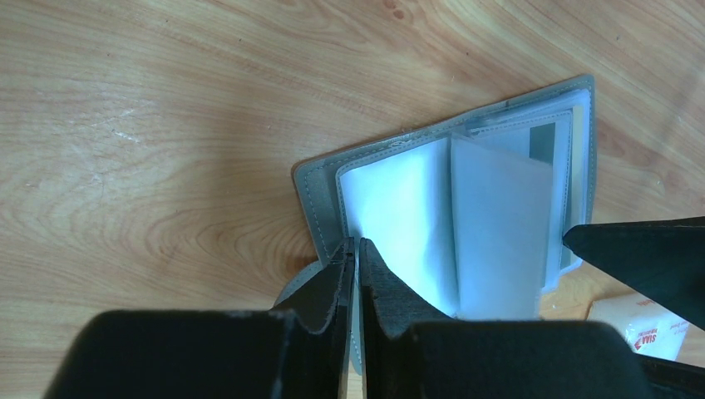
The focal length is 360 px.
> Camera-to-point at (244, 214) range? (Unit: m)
0.135 metres
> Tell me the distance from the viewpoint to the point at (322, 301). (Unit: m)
0.083 metres
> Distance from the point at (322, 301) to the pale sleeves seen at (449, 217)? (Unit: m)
0.097 metres
